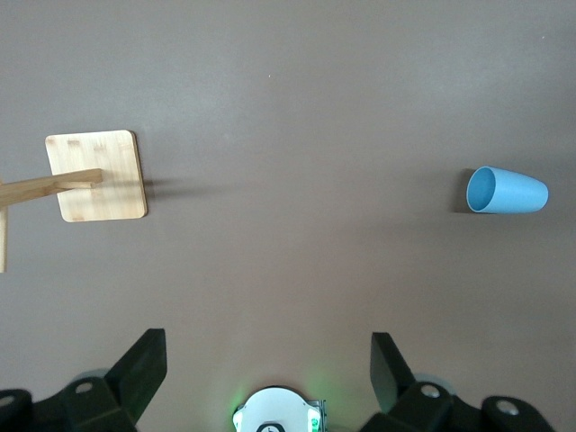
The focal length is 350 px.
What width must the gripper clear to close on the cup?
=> Just about 72 mm.
